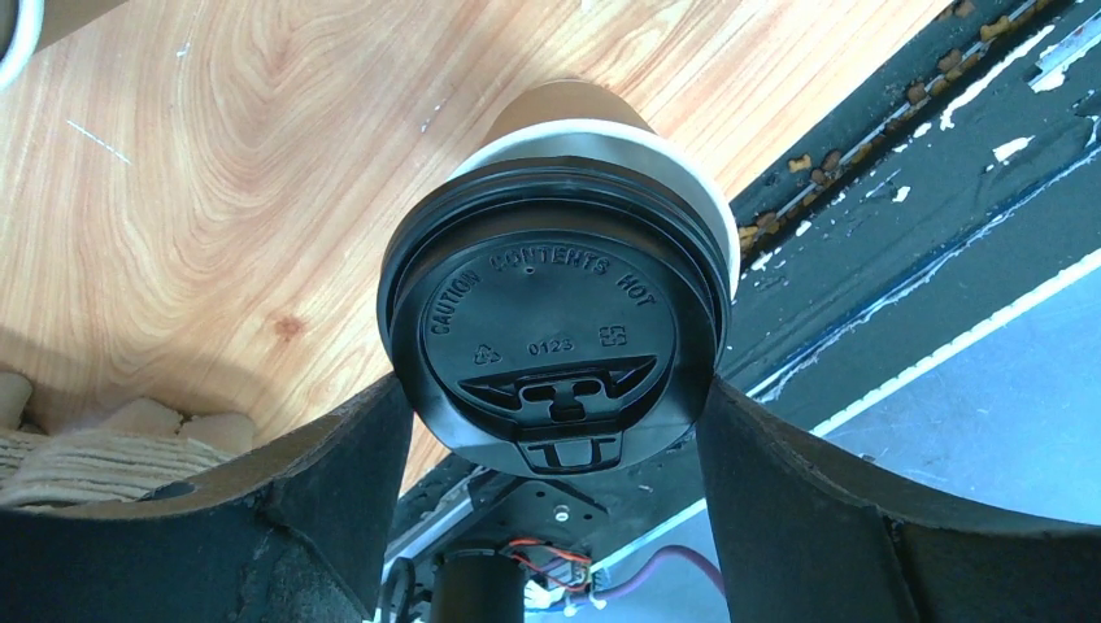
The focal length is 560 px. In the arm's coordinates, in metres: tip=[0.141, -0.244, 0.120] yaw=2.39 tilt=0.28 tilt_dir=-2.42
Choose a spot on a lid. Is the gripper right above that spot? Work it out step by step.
Lid: pixel (560, 338)
Spot straight below the gripper: (555, 382)
Offset right in the picture ≈ 0.000 m
Offset up in the picture ≈ 0.023 m
Picture right, in the arm's axes = (cos(yaw), sin(yaw)) = (cos(2.39), sin(2.39)) = (-0.731, 0.683)
Picture up, in the arm's axes = (-sin(yaw), cos(yaw)) = (-0.683, -0.731)
Move = offset right * picture right + offset up * picture up = 0.000 * (-0.731, 0.683) + 0.023 * (-0.683, -0.731) = (-0.016, -0.017) m
New position = tip + move = (0.141, -0.244) + (-0.016, -0.017) = (0.125, -0.261) m
Length of the move = sqrt((-0.016)^2 + (-0.017)^2) = 0.023 m
Lined up (within 0.02 m)? 0.023 >= 0.02, so no
